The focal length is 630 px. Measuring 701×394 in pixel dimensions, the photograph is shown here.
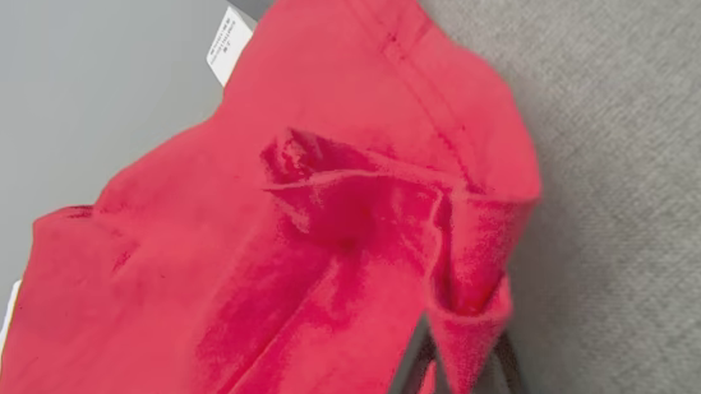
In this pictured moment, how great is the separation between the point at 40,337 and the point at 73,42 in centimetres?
40.6

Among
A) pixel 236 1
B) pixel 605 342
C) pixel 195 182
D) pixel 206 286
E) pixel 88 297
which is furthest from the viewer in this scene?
pixel 236 1

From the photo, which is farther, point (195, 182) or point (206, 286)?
point (195, 182)

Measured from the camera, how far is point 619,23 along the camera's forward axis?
129mm

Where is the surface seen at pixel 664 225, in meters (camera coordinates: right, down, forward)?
(0.053, 0.004, 0.100)

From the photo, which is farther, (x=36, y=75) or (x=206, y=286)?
(x=36, y=75)

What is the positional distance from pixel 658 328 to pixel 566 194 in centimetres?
3.4

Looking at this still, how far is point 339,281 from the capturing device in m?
0.147

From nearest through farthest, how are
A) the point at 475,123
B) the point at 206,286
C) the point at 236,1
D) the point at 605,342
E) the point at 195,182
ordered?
the point at 605,342
the point at 475,123
the point at 206,286
the point at 195,182
the point at 236,1

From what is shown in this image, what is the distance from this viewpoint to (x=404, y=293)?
0.435 feet

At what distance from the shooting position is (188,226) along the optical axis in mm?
234

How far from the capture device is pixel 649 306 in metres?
0.095

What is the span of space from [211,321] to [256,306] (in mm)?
13

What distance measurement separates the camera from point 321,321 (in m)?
0.146

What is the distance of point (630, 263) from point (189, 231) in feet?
0.543

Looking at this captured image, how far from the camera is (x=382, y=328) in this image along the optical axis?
133 mm

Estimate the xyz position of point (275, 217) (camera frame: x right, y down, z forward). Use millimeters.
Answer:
(-17, 5, 154)

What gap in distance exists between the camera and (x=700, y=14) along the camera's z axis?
0.115 meters

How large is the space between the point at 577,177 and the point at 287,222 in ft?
0.224

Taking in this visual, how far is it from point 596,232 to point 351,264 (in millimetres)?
58

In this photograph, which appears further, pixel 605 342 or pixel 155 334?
pixel 155 334

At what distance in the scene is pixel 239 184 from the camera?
8.46 inches

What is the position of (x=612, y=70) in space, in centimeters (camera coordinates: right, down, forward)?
(5.3, -2.6, 12.5)
